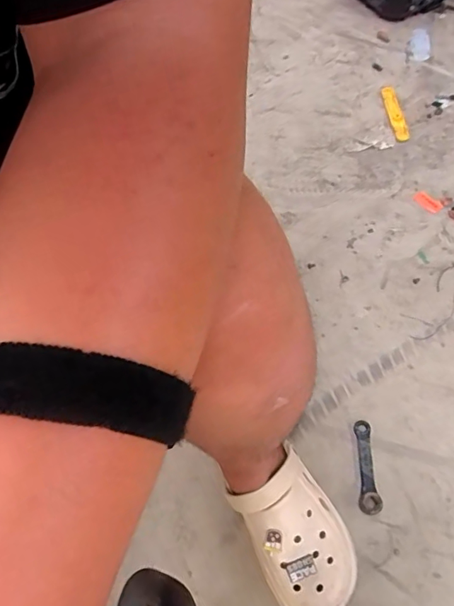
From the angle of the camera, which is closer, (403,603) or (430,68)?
(403,603)

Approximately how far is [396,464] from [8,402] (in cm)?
64.9

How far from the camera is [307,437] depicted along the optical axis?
0.699 m

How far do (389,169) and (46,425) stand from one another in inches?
35.21

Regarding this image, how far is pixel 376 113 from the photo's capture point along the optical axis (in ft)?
3.187

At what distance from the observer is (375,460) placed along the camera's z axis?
0.681 m

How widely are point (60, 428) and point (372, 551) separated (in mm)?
622

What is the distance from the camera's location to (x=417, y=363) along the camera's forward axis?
74.4 cm

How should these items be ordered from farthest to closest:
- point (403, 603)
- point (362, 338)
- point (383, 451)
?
point (362, 338), point (383, 451), point (403, 603)

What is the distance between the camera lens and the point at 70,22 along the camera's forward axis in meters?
0.170

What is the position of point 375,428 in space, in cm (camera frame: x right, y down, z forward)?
(21.6, 18.2, 70.2)

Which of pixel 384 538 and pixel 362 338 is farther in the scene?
pixel 362 338

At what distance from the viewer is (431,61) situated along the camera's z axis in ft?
3.348

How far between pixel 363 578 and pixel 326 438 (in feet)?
0.587

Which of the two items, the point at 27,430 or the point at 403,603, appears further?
the point at 403,603

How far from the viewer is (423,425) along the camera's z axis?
701 mm

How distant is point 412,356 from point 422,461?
0.157m

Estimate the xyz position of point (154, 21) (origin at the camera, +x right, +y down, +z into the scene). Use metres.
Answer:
(-0.024, -0.094, 0.161)

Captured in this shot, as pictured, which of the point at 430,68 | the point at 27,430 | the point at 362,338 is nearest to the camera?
the point at 27,430

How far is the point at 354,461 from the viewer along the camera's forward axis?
0.683 metres

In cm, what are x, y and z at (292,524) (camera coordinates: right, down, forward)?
(7.9, 26.9, 58.6)

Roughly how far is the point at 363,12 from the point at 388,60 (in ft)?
0.479

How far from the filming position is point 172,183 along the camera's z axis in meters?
0.153
